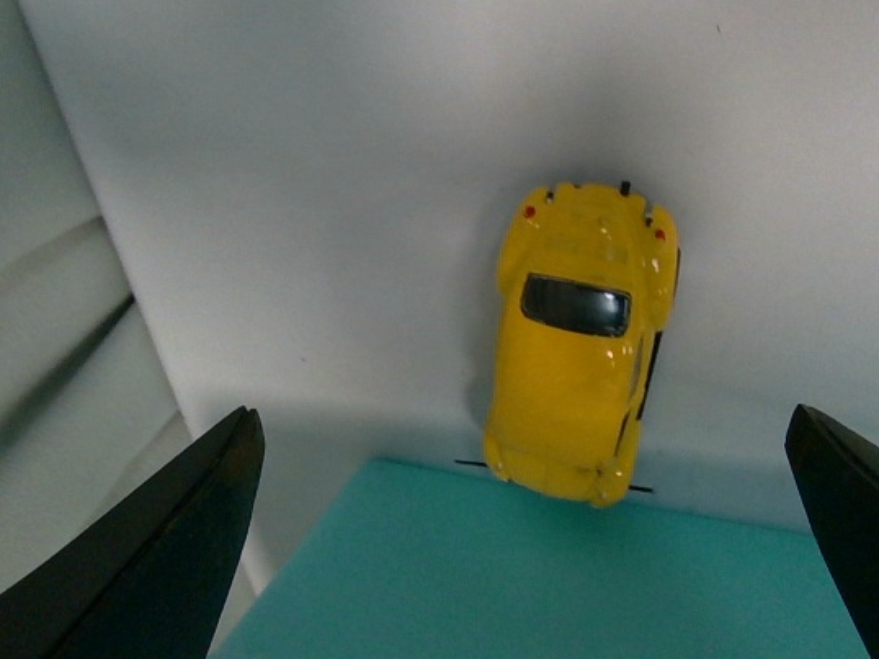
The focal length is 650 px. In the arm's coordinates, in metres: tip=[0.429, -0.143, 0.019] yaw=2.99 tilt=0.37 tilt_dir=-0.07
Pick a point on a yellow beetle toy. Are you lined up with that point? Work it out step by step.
Yellow beetle toy: pixel (585, 340)
Spot straight below the gripper: (591, 231)
Offset right in the image ~ 0.004 m
Offset up in the image ~ -0.021 m
Image right, in the arm's axes = (cos(yaw), sin(yaw)) = (cos(2.99), sin(2.99)) = (-0.989, 0.151)
Image up, in the arm's axes = (-sin(yaw), cos(yaw)) = (-0.151, -0.989)
Move = offset right * image right + offset up * image up = 0.004 * (-0.989, 0.151) + (-0.021) * (-0.151, -0.989) = (-0.001, 0.021) m
New position = tip + move = (0.429, -0.143) + (-0.001, 0.021) = (0.428, -0.122) m
Distance to move = sqrt((-0.001)**2 + 0.021**2) = 0.021 m
Lined up (within 0.02 m)? 0.021 >= 0.02, so no
